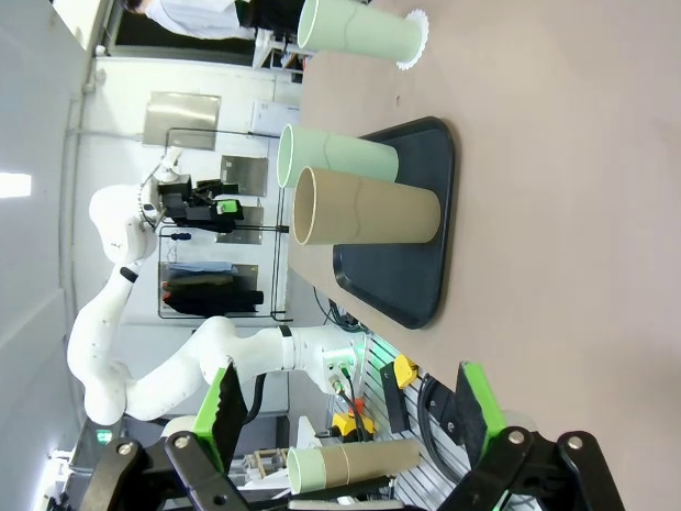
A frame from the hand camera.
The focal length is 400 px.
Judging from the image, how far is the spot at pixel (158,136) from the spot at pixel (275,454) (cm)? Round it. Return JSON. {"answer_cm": 345}
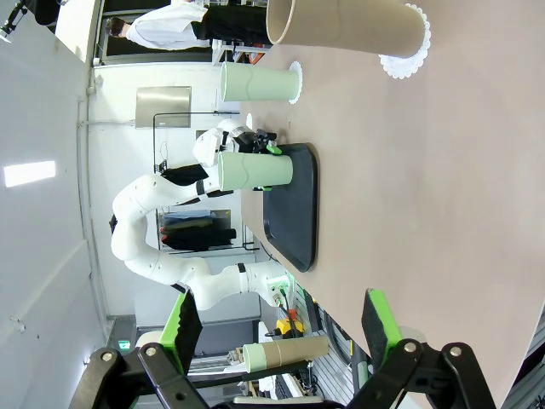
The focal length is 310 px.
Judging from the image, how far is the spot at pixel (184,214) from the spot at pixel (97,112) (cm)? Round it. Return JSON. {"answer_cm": 201}
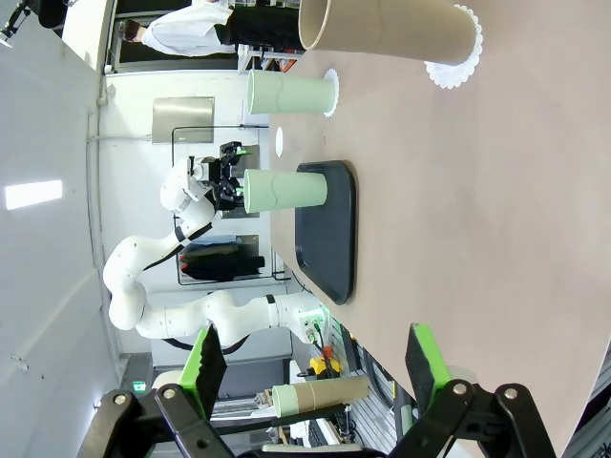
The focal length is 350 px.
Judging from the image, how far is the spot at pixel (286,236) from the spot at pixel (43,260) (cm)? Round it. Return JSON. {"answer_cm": 260}
